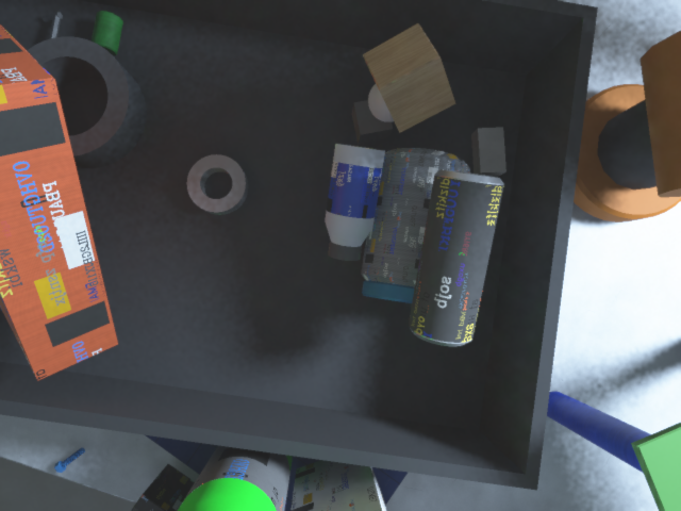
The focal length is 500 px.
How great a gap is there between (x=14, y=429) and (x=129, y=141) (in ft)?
1.015

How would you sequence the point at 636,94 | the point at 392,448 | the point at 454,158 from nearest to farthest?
the point at 392,448 → the point at 454,158 → the point at 636,94

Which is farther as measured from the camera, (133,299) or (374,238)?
(133,299)

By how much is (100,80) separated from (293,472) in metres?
0.448

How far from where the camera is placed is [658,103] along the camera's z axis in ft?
1.286

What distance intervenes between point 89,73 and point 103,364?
295 mm

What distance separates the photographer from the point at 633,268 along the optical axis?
533 mm

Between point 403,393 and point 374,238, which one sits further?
point 403,393

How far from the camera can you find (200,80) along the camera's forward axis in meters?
0.522

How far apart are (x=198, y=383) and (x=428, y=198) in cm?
29.2

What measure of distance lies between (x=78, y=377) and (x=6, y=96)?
0.307m

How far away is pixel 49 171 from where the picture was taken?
303 mm

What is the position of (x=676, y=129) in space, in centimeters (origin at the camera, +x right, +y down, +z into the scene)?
(25.4, -9.5, 37.8)

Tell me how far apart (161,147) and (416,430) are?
1.252ft

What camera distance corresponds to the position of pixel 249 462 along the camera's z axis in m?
0.393

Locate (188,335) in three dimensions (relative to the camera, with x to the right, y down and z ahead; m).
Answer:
(-0.154, 0.081, 0.507)

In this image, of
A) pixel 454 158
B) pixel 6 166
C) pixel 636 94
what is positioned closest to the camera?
pixel 6 166

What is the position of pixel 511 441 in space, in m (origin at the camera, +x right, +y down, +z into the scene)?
(0.148, 0.161, 0.433)

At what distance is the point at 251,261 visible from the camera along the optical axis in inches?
20.24

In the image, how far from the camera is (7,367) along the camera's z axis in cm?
48.0

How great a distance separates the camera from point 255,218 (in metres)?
0.516

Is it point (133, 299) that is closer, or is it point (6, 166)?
point (6, 166)

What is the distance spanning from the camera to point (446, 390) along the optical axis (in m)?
0.515
